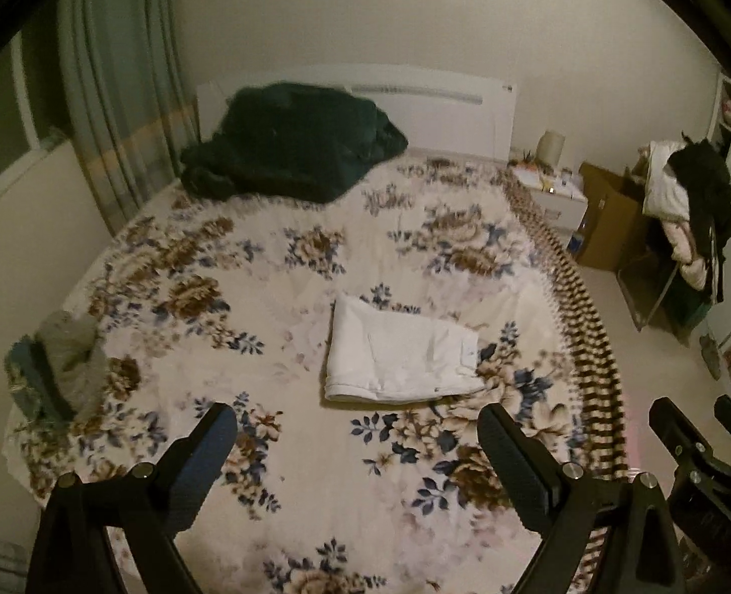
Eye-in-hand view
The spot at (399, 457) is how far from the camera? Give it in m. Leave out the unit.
0.454

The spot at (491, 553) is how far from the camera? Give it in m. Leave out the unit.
0.336

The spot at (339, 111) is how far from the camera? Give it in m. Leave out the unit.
1.108

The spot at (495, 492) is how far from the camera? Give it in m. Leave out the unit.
0.403

